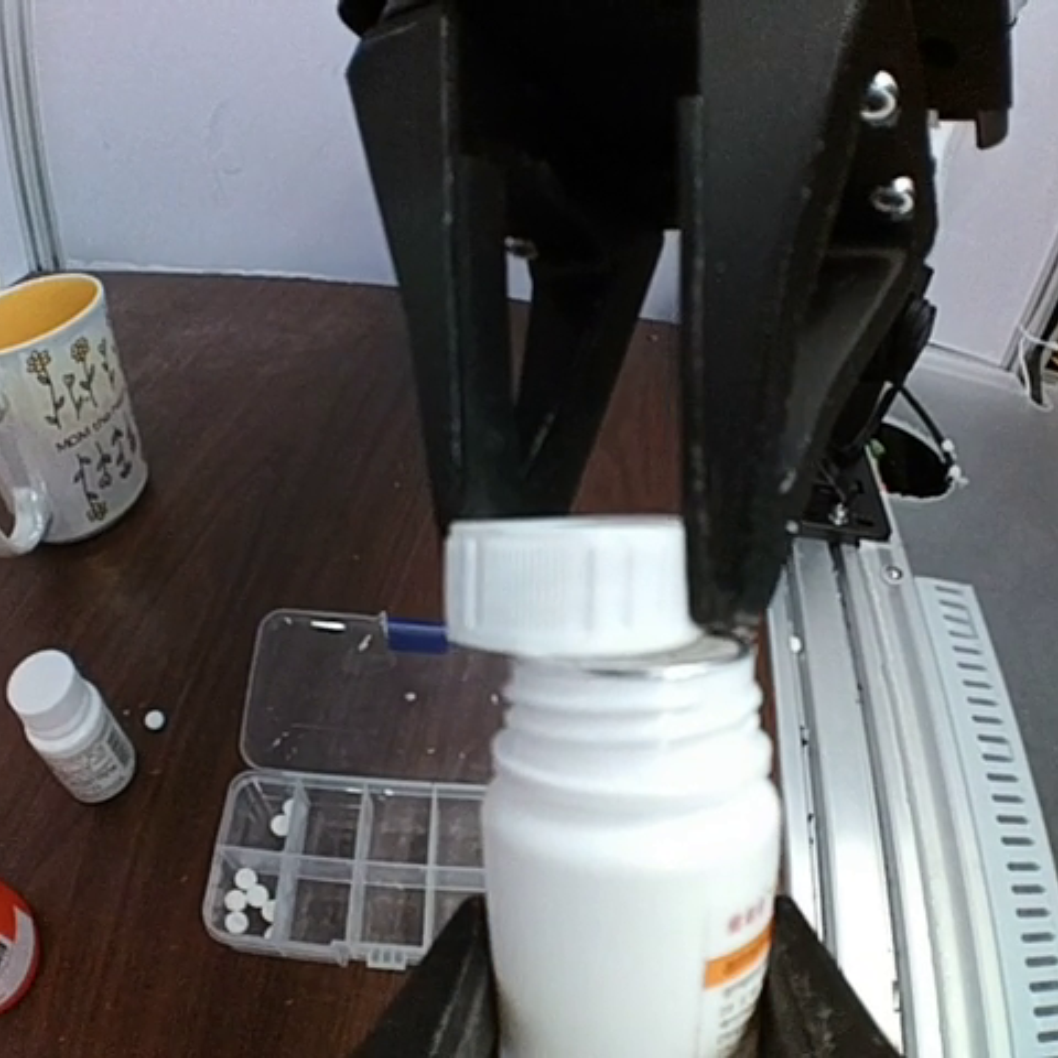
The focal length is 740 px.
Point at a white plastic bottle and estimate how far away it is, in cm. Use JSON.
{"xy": [631, 860], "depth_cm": 6.2}
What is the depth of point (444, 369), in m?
0.087
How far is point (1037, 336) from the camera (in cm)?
60.6
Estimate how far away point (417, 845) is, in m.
0.245
